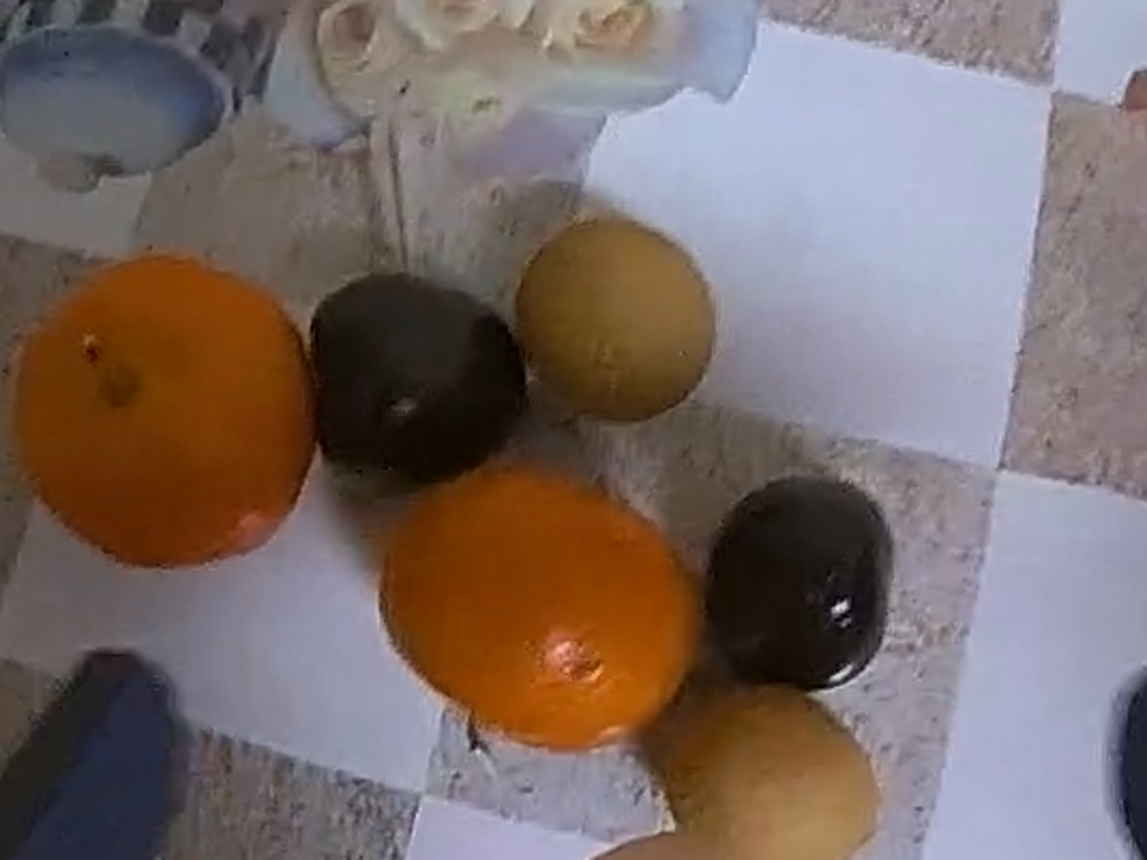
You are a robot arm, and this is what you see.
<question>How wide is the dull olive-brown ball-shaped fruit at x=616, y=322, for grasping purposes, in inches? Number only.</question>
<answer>1.0</answer>
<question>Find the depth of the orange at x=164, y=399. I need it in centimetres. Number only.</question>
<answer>14.8</answer>
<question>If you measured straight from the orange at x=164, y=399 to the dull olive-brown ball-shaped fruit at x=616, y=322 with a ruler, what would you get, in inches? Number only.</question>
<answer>2.2</answer>
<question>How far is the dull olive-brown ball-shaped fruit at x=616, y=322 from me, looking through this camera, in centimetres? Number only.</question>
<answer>16.5</answer>
